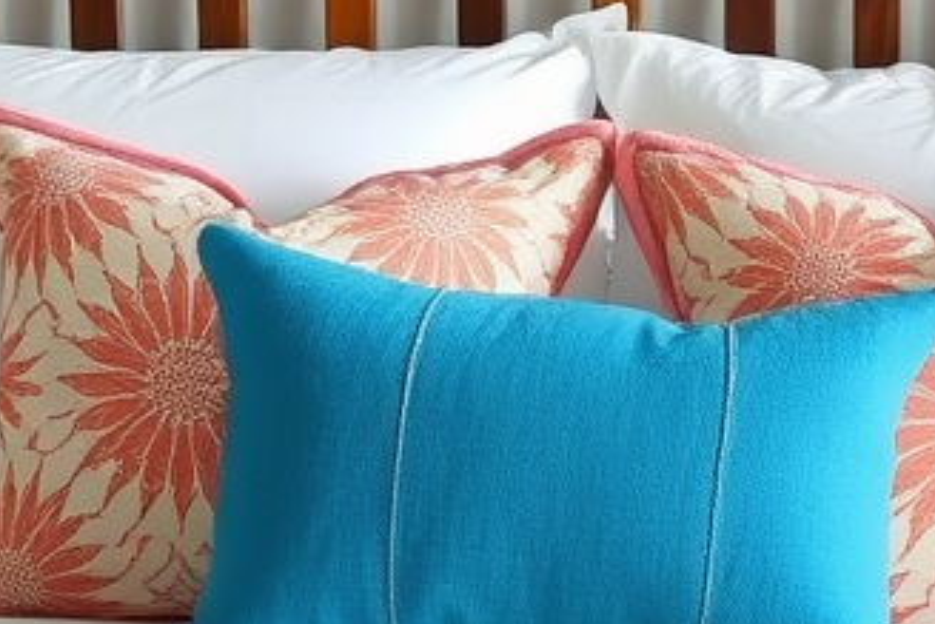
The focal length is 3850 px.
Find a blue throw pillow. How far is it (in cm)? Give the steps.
Location: (548, 491)
Edges: (223, 474), (887, 508)
Apparent size = sqrt((887 - 223)^2 + (508 - 474)^2) = 665 px
Physical size ≈ 47.5 cm
Depth = focal length * physical size / apparent size = 3850 * 47.5 / 665 = 275.0 cm
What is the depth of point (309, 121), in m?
3.22
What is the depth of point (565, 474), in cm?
272.3
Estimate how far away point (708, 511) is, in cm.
272.1
